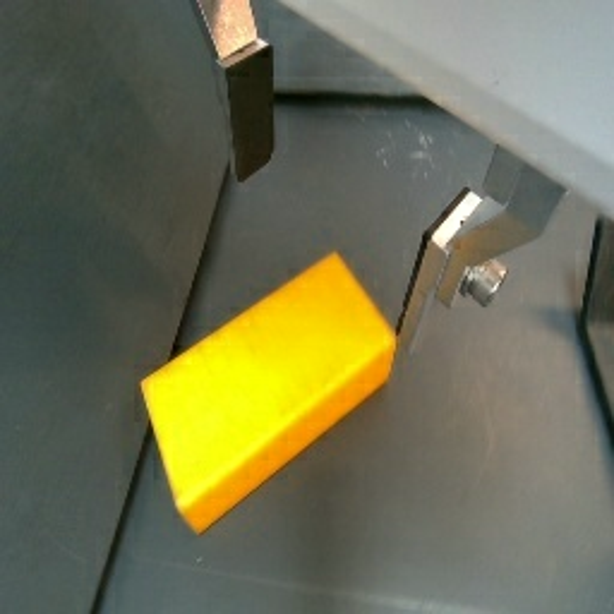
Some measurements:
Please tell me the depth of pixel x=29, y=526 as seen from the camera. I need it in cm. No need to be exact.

13 centimetres

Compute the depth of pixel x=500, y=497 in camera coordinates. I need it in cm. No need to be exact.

16 centimetres

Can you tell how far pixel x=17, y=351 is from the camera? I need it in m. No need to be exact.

0.14 metres

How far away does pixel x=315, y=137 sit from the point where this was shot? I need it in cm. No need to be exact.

28 centimetres

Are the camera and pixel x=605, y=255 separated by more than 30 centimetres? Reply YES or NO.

NO

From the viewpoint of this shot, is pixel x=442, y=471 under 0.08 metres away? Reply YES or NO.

NO

